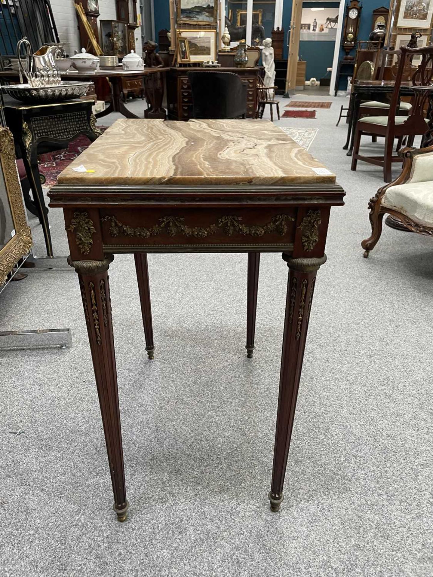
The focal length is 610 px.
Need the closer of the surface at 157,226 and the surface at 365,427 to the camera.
The surface at 157,226.
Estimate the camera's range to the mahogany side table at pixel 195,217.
4.5 feet.
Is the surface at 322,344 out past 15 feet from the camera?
No.
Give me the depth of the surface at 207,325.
6.5 feet.
